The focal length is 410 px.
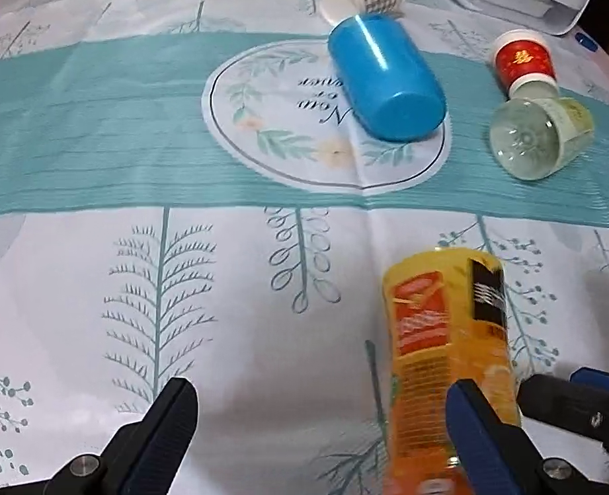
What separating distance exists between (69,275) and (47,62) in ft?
0.87

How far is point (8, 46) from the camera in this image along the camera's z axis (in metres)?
0.34

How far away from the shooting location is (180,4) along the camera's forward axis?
39.6cm

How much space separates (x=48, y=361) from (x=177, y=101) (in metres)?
0.21

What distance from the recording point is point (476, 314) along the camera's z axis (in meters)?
0.16

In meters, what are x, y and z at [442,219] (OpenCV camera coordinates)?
(0.092, -0.020, 0.261)

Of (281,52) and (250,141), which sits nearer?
(250,141)

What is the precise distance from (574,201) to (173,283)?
32.5 centimetres

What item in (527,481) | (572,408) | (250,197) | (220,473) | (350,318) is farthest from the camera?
(250,197)

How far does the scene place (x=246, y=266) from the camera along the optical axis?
224 mm

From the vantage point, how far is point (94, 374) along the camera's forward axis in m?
0.18

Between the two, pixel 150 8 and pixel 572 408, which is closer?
pixel 572 408

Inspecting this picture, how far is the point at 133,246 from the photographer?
221mm

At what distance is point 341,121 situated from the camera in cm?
30.2

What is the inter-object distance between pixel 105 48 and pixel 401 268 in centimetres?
35.3

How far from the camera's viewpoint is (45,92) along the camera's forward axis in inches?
11.54

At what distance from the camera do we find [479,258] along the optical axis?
0.18 meters

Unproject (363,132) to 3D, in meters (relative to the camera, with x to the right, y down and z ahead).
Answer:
(0.044, -0.087, 0.298)

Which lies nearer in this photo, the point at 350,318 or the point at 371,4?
the point at 350,318

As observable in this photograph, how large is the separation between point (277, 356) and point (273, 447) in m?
0.05

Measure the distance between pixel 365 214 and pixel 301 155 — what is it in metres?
0.06

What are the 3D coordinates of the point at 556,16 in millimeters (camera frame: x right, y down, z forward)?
(416, -402, 508)

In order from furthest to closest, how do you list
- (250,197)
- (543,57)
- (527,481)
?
(543,57) > (250,197) > (527,481)
